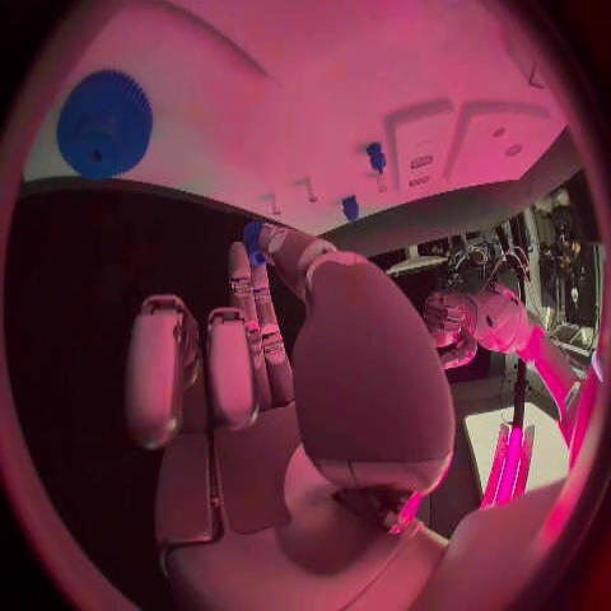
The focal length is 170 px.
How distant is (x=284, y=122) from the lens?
8.8cm

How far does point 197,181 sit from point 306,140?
93mm

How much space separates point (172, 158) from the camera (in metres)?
0.083

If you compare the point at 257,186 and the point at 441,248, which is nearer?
the point at 257,186

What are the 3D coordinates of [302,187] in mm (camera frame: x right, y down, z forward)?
(1, -100, 166)

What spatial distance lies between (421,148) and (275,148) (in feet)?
0.409

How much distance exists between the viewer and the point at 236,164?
0.113 m

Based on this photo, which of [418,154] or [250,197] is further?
[250,197]

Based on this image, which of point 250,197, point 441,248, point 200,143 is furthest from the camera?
point 441,248

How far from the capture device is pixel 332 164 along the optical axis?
136mm

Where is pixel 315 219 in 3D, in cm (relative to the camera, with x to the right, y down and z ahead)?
(2.1, -10.4, 24.7)

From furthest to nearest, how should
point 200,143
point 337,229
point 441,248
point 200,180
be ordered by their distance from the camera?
point 441,248
point 337,229
point 200,180
point 200,143

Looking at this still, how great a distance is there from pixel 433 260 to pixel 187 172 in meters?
1.654

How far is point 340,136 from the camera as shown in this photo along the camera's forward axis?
105 millimetres

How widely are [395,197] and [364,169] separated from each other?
0.090m

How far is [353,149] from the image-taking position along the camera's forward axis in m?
0.119

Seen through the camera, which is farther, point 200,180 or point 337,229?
point 337,229

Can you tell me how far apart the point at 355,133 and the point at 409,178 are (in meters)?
0.091

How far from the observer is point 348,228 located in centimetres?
31.0

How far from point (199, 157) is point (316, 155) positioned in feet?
0.305

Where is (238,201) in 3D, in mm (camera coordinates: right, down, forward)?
(-67, -89, 163)

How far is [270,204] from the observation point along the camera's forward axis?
0.183 metres

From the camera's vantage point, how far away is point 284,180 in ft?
0.486
